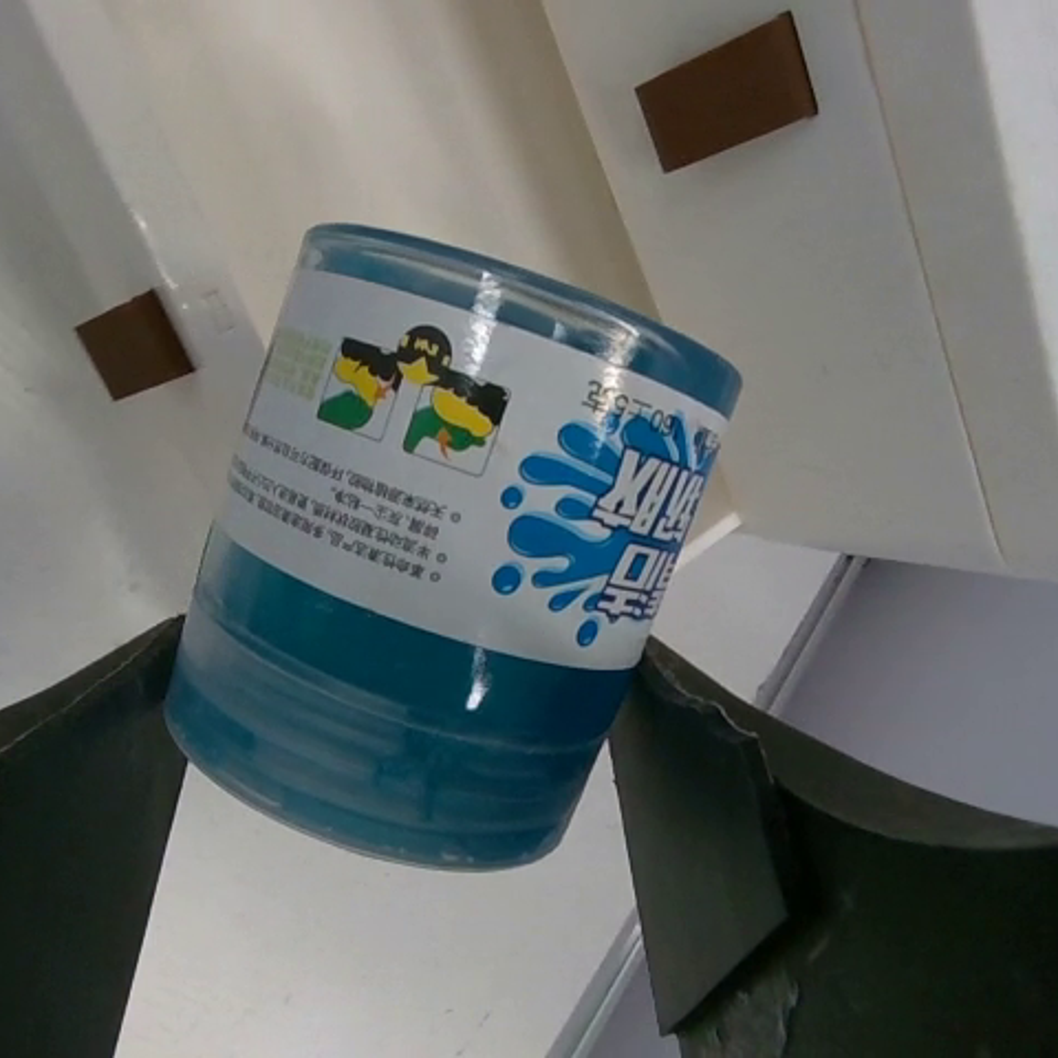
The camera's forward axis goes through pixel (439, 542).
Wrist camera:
Where is the brown handle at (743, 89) located with respect to the camera? Answer as x, y, z in cm, with axes x right, y down, z forward.
Answer: (6.2, -9.3, 17.5)
The camera defines the axes x right, y down, z forward. What's the position of the white label relative to it in cm?
Answer: (0.2, -0.8, 9.8)
